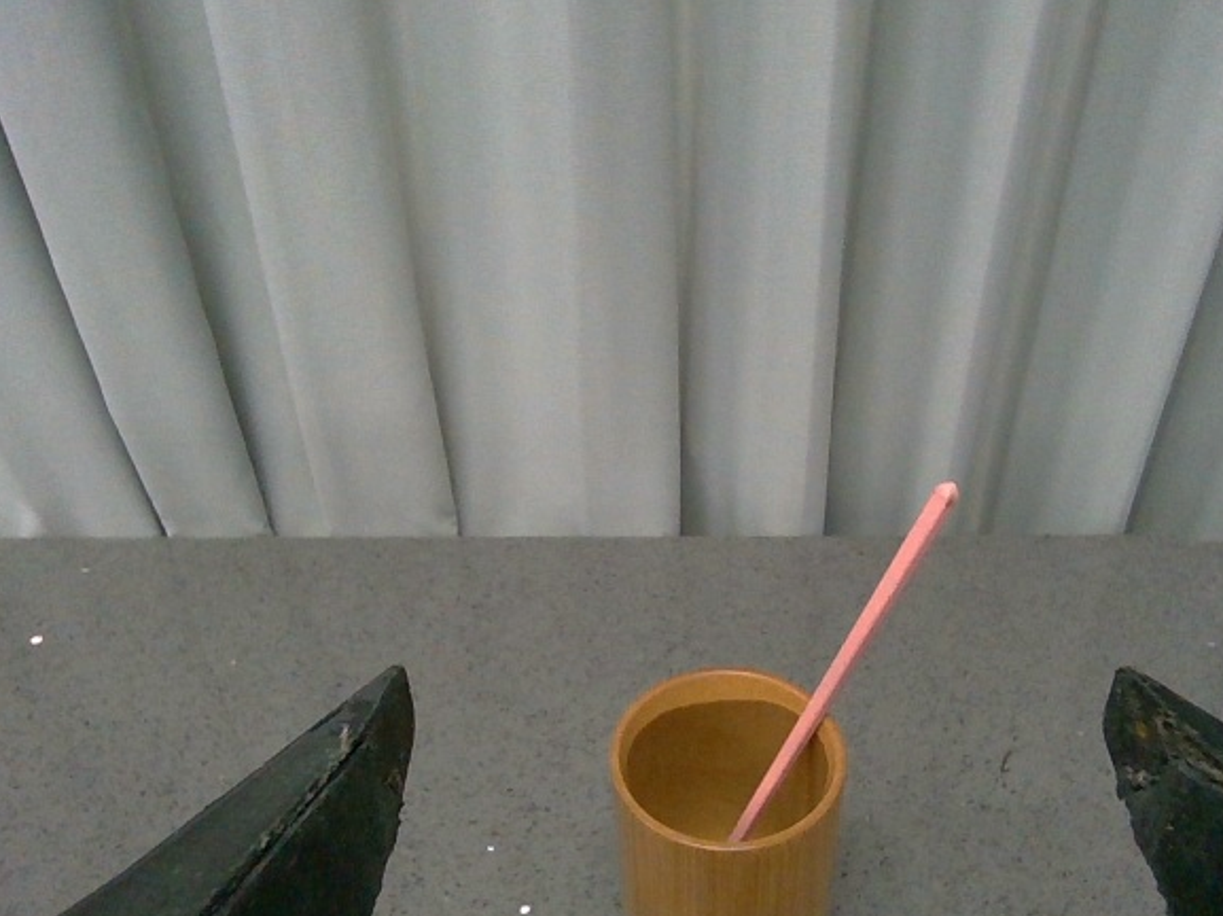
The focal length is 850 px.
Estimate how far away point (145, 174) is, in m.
0.504
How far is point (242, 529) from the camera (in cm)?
63.1
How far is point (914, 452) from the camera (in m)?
0.650
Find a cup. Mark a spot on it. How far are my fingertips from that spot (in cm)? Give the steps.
Where the fingertips would meet: pixel (737, 689), depth ≈ 10.0 cm
Cup: pixel (723, 914), depth ≈ 27.9 cm
Ahead = object depth - fingertip depth = 27.9 - 10.0 = 17.9 cm
Right of the fingertips ≈ 1.0 cm
Down from the fingertips ≈ 11.5 cm
Distance = sqrt(ahead^2 + right^2 + down^2) = sqrt(17.9^2 + 1.0^2 + 11.5^2) = 21.3 cm
